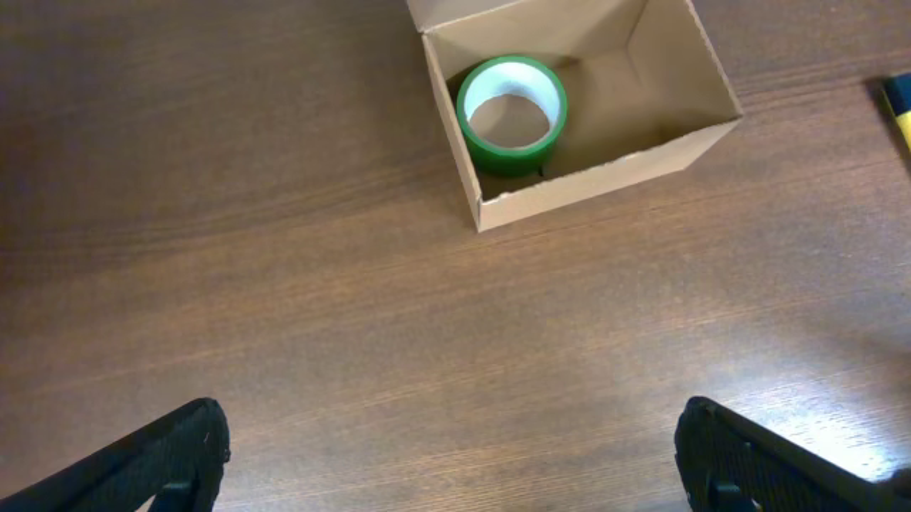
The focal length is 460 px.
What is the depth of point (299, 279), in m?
0.415
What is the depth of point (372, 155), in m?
0.433
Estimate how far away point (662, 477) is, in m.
0.367
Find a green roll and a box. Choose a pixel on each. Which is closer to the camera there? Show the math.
Green roll: at (514, 76), depth ≈ 39.3 cm
Box: at (624, 49), depth ≈ 43.8 cm
Comparison: 39.3 < 43.8
Closer to the camera: green roll
